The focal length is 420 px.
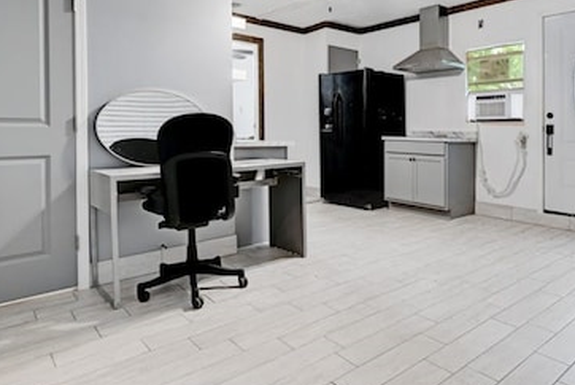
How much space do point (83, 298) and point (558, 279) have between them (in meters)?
3.05

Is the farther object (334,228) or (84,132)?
(334,228)

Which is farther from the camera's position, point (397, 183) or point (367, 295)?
point (397, 183)

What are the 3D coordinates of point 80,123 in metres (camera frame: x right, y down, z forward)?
(-1.28, -0.45, 2.79)

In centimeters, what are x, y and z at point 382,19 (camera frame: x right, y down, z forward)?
(135, -245, 559)

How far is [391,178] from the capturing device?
524 cm

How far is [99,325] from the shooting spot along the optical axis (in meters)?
2.44

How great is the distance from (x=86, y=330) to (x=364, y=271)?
1.71 metres

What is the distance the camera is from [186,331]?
2304 millimetres

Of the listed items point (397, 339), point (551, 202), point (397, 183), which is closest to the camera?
point (397, 339)

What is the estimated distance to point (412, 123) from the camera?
222 inches

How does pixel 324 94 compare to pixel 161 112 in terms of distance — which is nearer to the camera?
pixel 161 112

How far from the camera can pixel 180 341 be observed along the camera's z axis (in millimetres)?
2210

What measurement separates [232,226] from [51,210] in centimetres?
128

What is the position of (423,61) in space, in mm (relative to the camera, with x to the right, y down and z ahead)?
(1660, -1593, 4782)

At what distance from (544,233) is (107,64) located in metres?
4.09

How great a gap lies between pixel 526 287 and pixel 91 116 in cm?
301

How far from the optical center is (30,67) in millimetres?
2607

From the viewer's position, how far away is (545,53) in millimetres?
4002

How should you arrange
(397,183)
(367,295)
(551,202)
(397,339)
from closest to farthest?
(397,339) → (367,295) → (551,202) → (397,183)

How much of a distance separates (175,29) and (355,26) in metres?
3.69

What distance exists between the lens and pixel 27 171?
2.68 m

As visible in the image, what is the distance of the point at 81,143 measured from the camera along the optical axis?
2809mm
